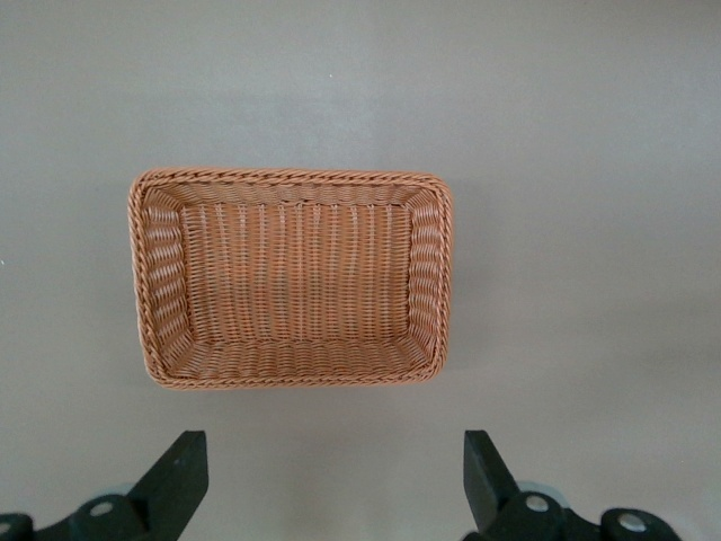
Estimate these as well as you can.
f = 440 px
Say the depth of the spot at x=334, y=472. (in centimeters) Round it. Tell me briefly.
It's about 59 centimetres away.
From this vantage point, how far off is the spot at x=688, y=276 (centimeters)? Round it. Tell me briefly.
It's 60 centimetres away.
What depth would a depth sensor at the camera report for the spot at x=439, y=27 (centimeters)? Round it. Tell me briefly.
Around 50 centimetres.
